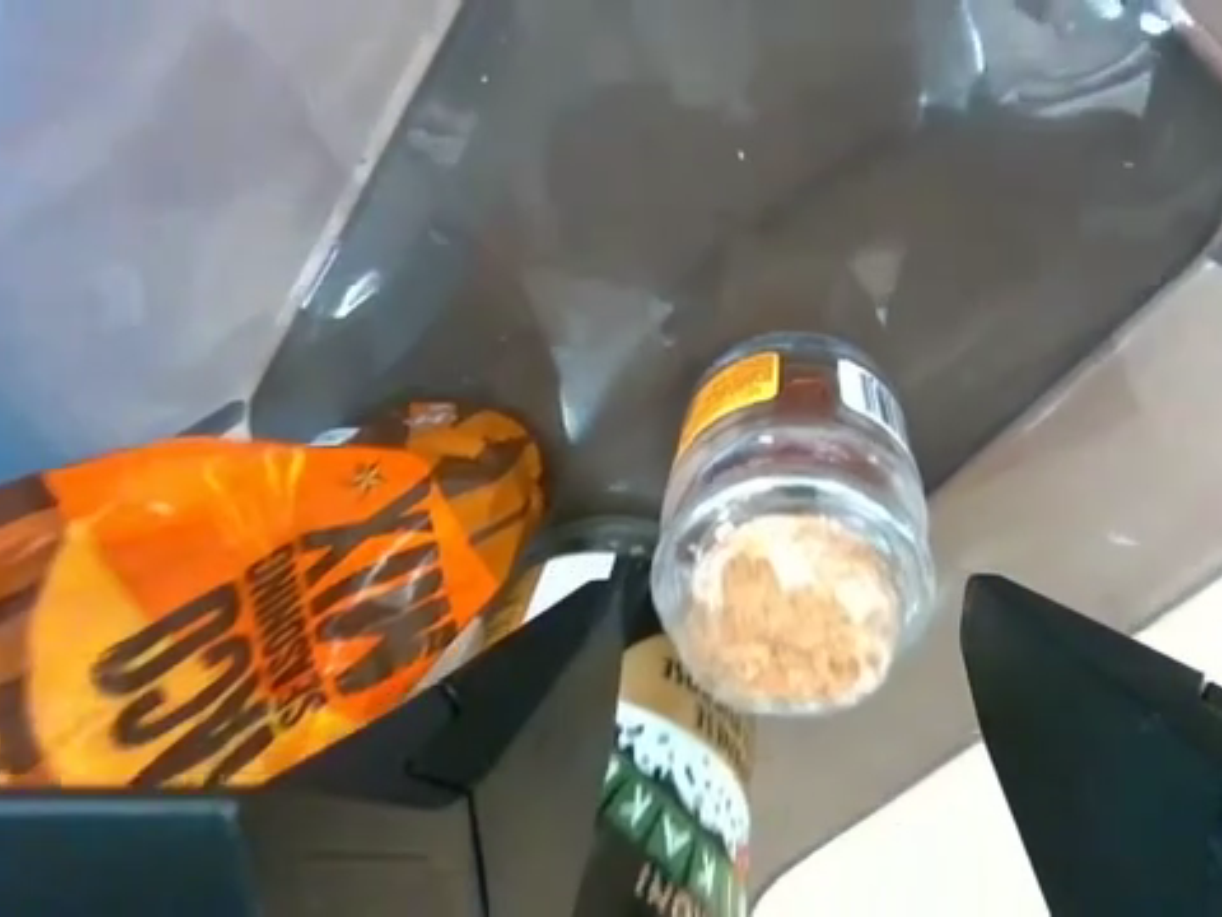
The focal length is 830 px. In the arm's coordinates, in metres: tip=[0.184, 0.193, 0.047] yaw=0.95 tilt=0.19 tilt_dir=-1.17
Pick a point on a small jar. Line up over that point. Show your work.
Small jar: at (795, 520)
Going straight down, the gripper lands at: (802, 413)
Gap right in the image: about 0.001 m
Gap up in the image: about 0.016 m (measured parallel to the ground, though from here the point appears below the landing spot)
Image right, in the arm's axes = (cos(yaw), sin(yaw)) = (cos(0.95), sin(0.95)) = (0.582, 0.813)
Image up, in the arm's axes = (-sin(yaw), cos(yaw)) = (-0.813, 0.582)
Move = gap right * image right + gap up * image up = 0.001 * (0.582, 0.813) + 0.016 * (-0.813, 0.582) = (-0.012, 0.010) m
Target = tip + move = (0.184, 0.193) + (-0.012, 0.010) = (0.172, 0.203) m
Length of the move = sqrt((-0.012)^2 + 0.010^2) = 0.016 m
Lined up before the move (within 0.02 m)? 0.016 < 0.02, so yes
